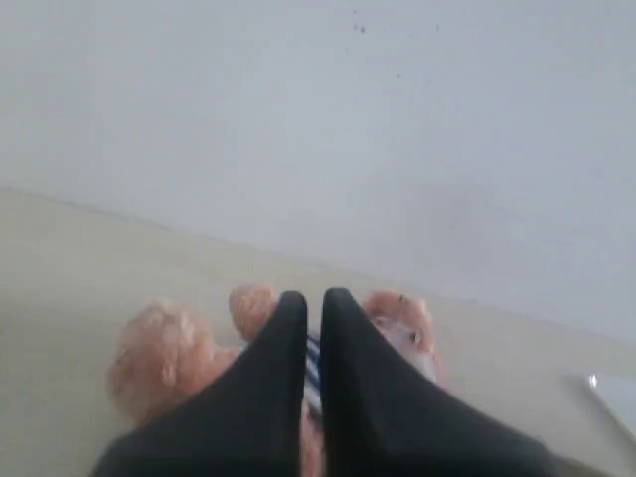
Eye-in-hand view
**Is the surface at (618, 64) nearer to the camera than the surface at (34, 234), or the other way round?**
surface at (34, 234)

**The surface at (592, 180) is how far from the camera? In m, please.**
0.716

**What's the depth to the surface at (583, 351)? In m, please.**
0.719

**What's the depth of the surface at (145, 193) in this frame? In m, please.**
0.685

